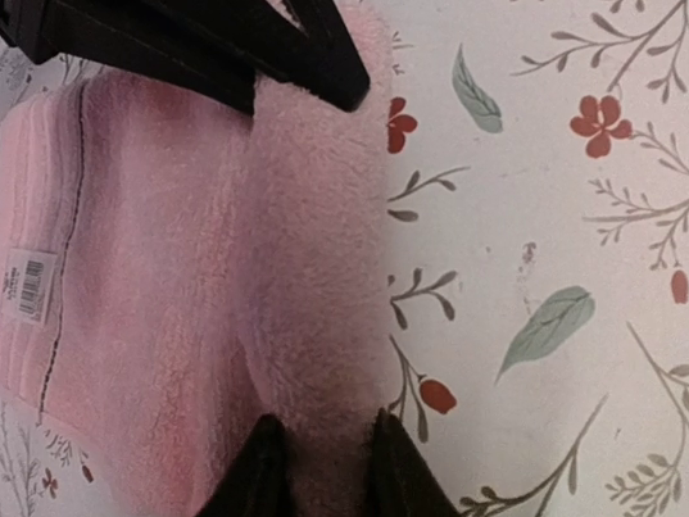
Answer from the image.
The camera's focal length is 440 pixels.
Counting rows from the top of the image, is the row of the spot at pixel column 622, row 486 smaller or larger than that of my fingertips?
larger

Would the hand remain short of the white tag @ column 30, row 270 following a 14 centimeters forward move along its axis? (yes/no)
no

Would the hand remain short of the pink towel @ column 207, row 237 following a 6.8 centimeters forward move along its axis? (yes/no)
no

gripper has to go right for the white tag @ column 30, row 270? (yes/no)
no

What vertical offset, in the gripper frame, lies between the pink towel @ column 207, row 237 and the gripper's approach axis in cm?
2.5 centimeters up

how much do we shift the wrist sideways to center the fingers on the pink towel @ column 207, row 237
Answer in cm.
3.6 centimeters to the left

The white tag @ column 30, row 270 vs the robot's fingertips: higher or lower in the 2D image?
higher

